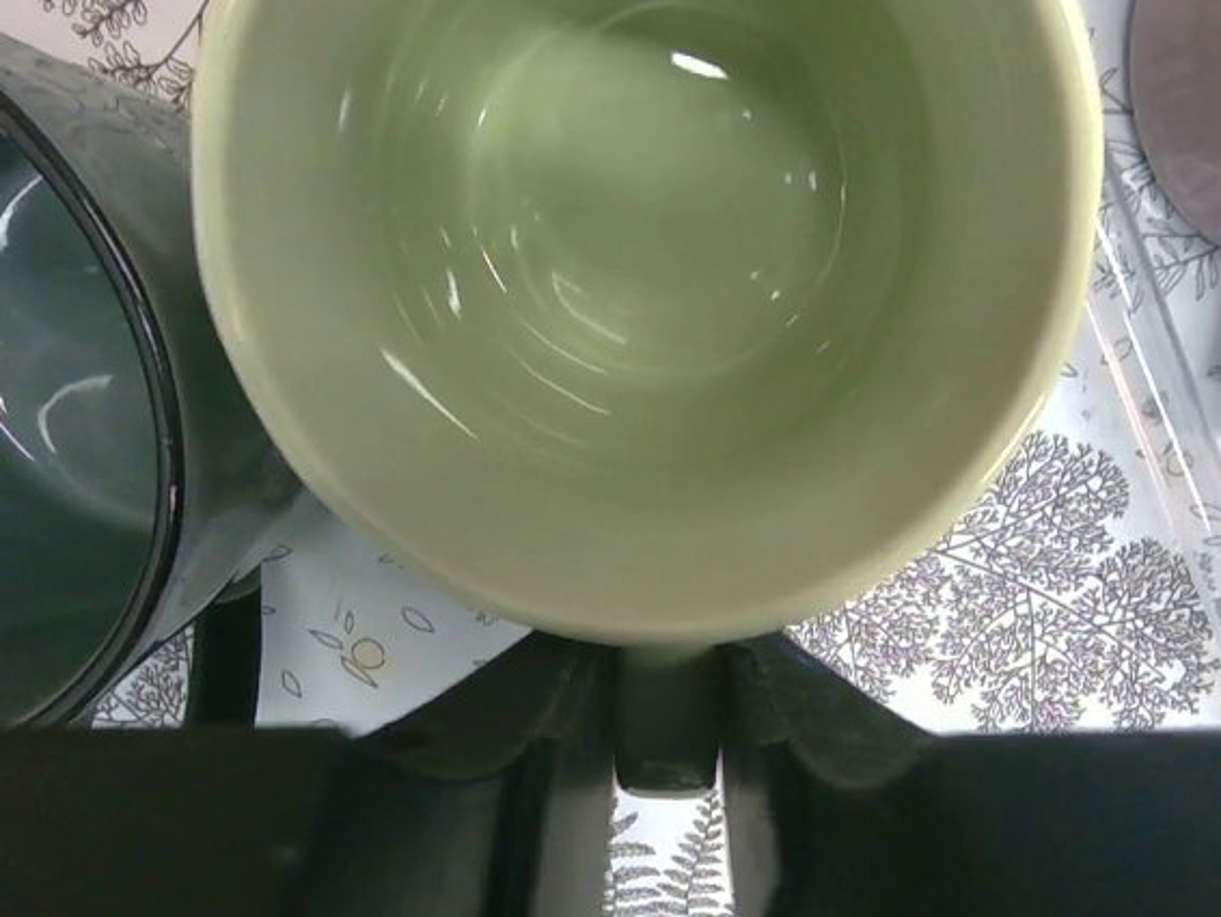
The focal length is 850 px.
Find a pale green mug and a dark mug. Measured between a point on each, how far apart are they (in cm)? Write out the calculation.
Pale green mug: at (650, 285), depth ≈ 14.5 cm
Dark mug: at (113, 555), depth ≈ 16.1 cm
Gap across the image ≈ 11.4 cm
Depth gap = 16.1 - 14.5 = 1.6 cm
Distance = √(gap across the image² + depth gap²) = √(11.4² + 1.6²) = 11.5 cm
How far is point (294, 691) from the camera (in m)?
0.191
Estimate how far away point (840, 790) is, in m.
0.043
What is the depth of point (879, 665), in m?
0.194
